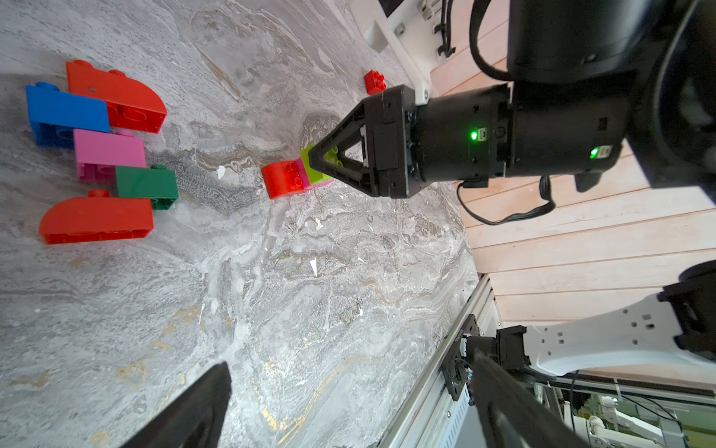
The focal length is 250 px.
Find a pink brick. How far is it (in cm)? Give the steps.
Position in the image: (103, 151)
Endpoints: (108, 183), (110, 133)
Size in the image = √((110 - 108)² + (183 - 133)²) = 50 px
Physical size ≈ 3.1 cm
Distance from the camera = focal length × physical size / size in the image = 250 × 3.1 / 50 = 15.5 cm
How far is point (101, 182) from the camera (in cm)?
16.9
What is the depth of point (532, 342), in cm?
42.1
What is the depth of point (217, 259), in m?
0.215
